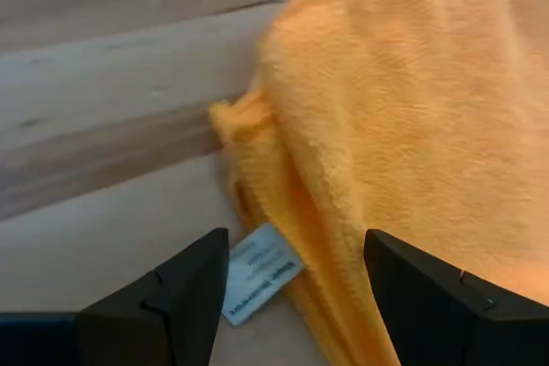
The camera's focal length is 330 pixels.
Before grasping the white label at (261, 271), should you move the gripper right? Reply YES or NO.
NO
